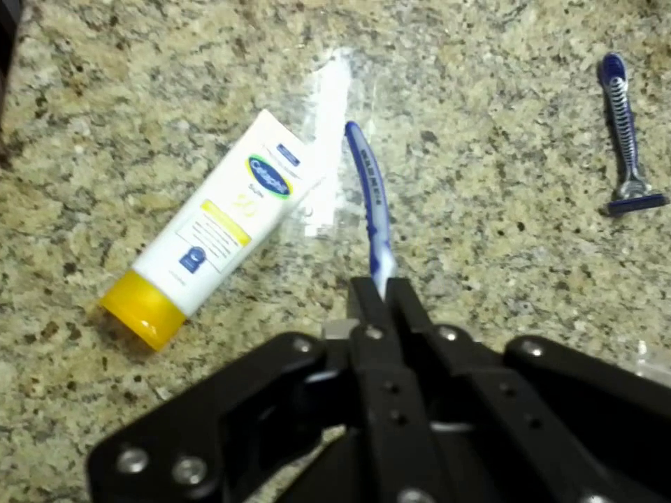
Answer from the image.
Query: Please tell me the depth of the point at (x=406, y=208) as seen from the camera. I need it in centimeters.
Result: About 36.5 centimeters
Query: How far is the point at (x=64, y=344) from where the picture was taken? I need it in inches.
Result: About 11.4 inches
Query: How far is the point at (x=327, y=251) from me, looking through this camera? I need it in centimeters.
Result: About 34.4 centimeters
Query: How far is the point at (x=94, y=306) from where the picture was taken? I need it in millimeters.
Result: About 296 millimeters
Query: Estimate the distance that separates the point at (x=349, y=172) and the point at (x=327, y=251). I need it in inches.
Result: About 2.2 inches
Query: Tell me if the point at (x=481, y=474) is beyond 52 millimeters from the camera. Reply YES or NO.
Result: YES
